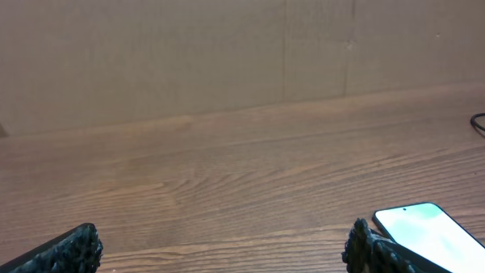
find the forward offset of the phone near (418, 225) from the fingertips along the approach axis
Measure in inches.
approximately 5.6in
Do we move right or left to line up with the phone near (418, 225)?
right
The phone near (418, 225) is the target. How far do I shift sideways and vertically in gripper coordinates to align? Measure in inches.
8.0in to the right, then 5.0in down
